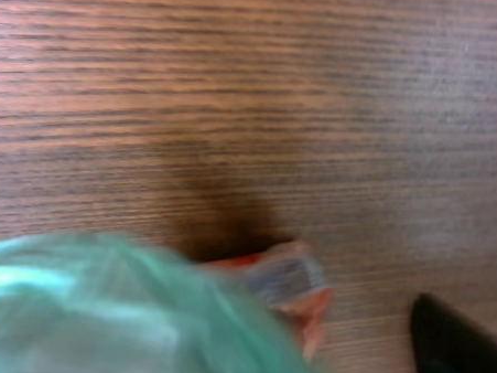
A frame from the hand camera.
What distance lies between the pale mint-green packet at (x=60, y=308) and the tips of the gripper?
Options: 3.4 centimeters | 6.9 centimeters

6.9 centimeters

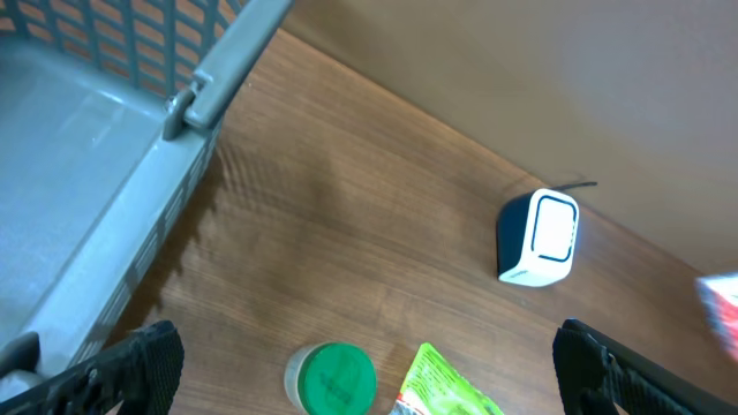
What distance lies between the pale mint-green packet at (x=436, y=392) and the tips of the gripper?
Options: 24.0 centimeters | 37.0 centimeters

37.0 centimeters

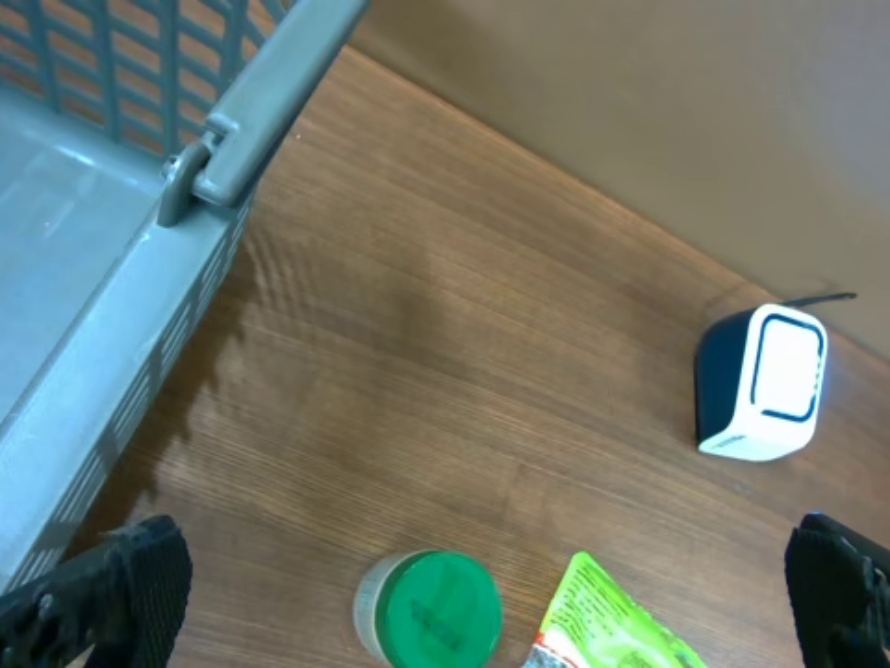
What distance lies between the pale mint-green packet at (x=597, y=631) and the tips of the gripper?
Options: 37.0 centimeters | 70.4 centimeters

37.0 centimeters

